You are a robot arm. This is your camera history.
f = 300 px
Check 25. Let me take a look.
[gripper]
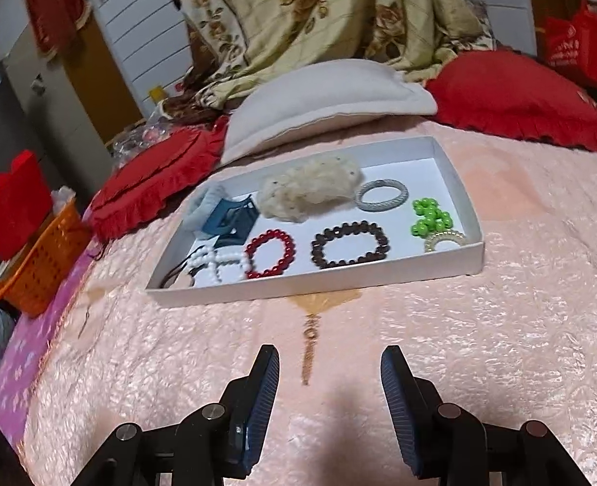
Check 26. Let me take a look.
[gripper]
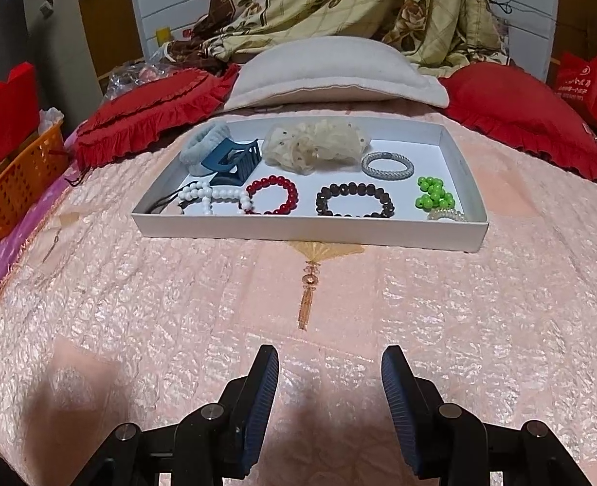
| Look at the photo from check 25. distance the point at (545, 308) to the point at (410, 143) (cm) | 26.6 |
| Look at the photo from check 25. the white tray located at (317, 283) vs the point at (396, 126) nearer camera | white tray located at (317, 283) |
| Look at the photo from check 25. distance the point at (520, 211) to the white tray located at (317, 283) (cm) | 21.2 |
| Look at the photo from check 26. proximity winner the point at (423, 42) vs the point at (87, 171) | point at (87, 171) |
